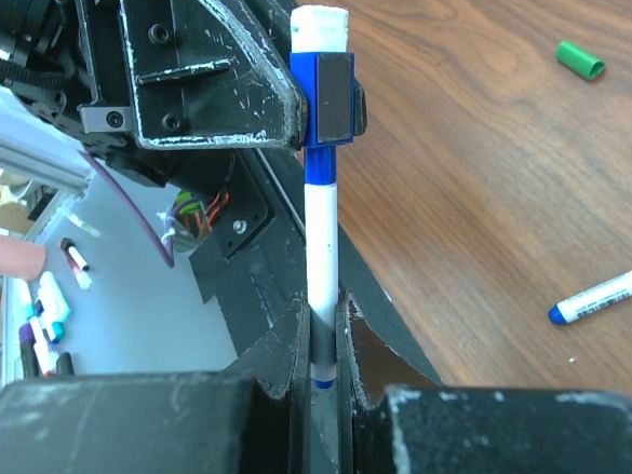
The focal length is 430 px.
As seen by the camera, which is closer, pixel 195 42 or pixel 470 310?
pixel 195 42

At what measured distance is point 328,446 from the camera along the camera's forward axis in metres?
0.30

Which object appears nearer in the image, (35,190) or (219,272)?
(219,272)

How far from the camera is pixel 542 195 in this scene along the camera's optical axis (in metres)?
0.26

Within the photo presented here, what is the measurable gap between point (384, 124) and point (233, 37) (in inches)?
10.29

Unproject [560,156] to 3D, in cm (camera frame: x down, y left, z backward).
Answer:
(-5.1, -15.5, -26.4)

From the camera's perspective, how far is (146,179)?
0.39 m

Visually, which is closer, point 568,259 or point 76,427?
point 76,427

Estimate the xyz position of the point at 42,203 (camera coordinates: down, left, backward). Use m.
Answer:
(-0.070, 0.572, -0.900)

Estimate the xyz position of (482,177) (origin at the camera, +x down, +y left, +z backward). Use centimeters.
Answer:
(-4.1, -11.6, -29.3)

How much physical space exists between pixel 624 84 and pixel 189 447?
31.6 cm

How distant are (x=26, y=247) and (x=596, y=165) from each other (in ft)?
2.59

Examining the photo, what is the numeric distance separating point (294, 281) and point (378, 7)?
273mm

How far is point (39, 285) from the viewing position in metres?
0.69

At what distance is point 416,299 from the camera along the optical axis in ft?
0.97

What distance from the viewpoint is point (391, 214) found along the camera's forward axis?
330 mm

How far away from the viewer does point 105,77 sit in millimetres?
160

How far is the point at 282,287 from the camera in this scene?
0.37 m

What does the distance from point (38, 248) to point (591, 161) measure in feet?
2.58

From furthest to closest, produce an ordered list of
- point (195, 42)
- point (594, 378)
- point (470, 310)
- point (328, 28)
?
point (470, 310)
point (594, 378)
point (195, 42)
point (328, 28)

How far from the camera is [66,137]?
657mm

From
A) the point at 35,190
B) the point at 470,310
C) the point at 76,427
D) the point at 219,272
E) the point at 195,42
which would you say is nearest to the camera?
the point at 76,427

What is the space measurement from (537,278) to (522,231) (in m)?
0.03
